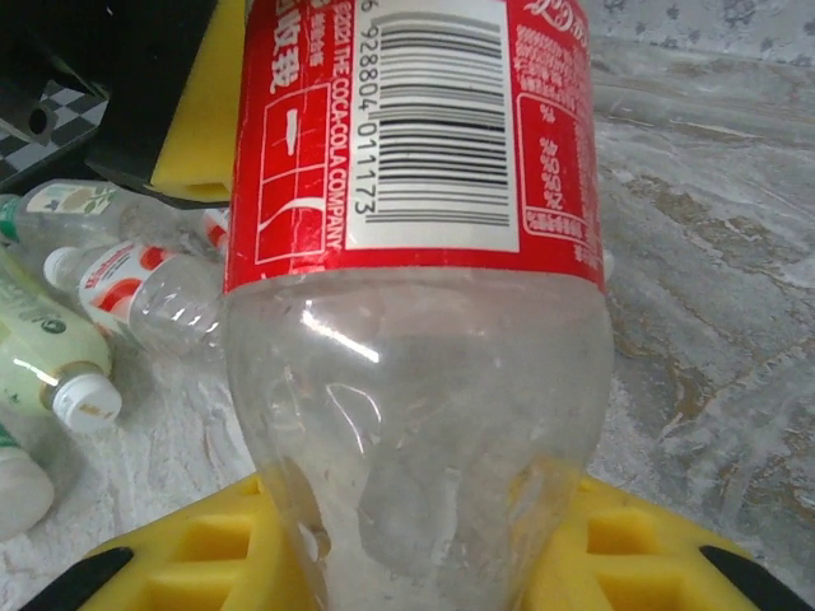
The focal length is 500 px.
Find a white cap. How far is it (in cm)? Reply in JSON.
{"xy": [85, 401], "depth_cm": 27.4}
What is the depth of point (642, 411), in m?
0.262
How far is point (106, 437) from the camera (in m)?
0.306
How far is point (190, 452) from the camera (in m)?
0.291
